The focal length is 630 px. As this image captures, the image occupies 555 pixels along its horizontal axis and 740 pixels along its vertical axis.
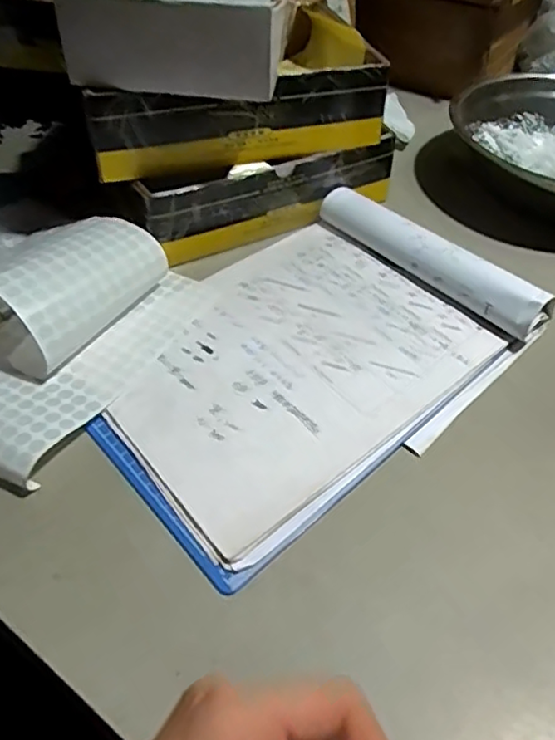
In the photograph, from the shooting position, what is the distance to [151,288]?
502mm

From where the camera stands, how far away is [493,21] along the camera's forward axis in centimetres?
69.5

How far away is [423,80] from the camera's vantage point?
0.766 meters

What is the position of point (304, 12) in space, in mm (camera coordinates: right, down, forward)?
(26, -354, 589)

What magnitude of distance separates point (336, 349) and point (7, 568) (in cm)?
25.2

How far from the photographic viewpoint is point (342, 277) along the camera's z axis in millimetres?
519

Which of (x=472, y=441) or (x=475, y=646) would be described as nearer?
(x=475, y=646)

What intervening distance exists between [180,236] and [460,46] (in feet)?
1.524

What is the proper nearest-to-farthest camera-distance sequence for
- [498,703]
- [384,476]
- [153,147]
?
[498,703], [384,476], [153,147]

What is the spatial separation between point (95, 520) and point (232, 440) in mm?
95

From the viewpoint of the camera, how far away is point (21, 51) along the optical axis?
25.05 inches

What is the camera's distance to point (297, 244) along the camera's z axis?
21.53 inches

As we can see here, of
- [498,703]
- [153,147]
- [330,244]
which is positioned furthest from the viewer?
[330,244]

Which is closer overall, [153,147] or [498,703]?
[498,703]

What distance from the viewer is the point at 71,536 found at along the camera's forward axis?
38.2 centimetres

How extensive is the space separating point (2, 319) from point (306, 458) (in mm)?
260

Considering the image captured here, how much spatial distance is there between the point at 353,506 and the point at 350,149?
12.41 inches

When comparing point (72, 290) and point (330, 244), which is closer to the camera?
point (72, 290)

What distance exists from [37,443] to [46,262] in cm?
12.9

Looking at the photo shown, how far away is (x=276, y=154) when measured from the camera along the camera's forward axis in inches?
20.60

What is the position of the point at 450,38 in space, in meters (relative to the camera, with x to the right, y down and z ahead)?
(0.212, -0.405, 0.721)

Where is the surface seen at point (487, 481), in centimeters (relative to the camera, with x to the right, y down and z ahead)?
(13.8, 7.2, 41.5)

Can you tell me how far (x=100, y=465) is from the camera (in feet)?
1.342
